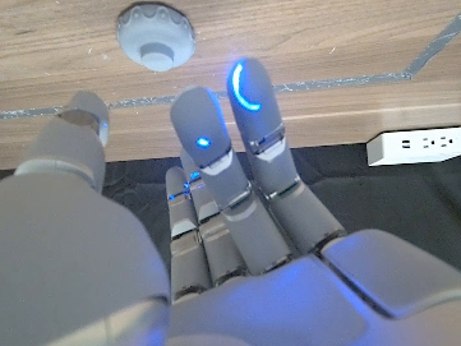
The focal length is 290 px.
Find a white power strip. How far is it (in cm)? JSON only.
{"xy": [411, 142], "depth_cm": 51.0}
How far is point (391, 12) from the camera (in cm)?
22.6
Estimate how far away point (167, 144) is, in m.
0.524
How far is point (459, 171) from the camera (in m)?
0.549
